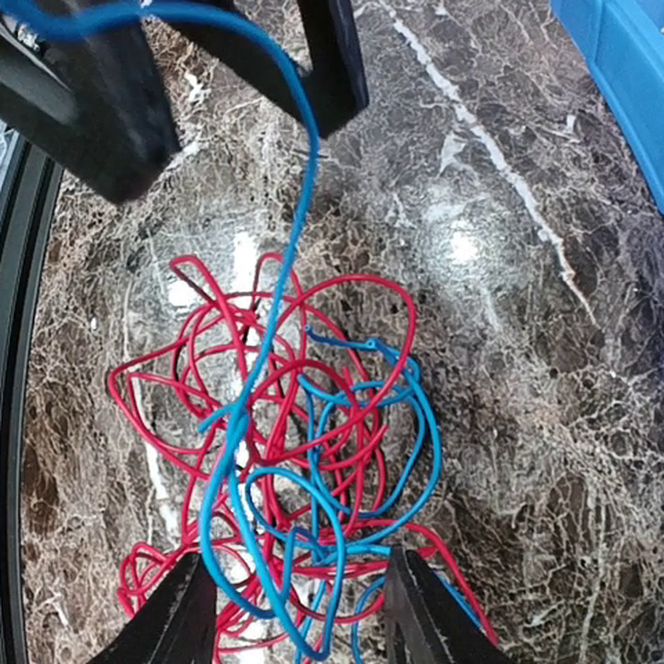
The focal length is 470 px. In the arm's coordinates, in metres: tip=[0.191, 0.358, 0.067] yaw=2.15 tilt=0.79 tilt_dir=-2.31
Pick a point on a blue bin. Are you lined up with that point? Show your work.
Blue bin: pixel (657, 79)
Spot straight below the gripper: (330, 552)
Offset right in the picture: about 0.114 m
Offset up in the picture: about 0.123 m
Picture right, in the arm's axes = (cos(yaw), sin(yaw)) = (cos(2.15), sin(2.15)) = (-0.547, 0.837)
Picture up, in the arm's axes = (-sin(yaw), cos(yaw)) = (-0.837, -0.547)
Move = offset right * picture right + offset up * picture up = 0.114 * (-0.547, 0.837) + 0.123 * (-0.837, -0.547) = (-0.165, 0.028) m
Target = tip + move = (0.191, 0.358) + (-0.165, 0.028) = (0.026, 0.386) m
Distance to move = sqrt((-0.165)^2 + 0.028^2) = 0.167 m
Lined up (within 0.02 m)? 0.167 >= 0.02, so no
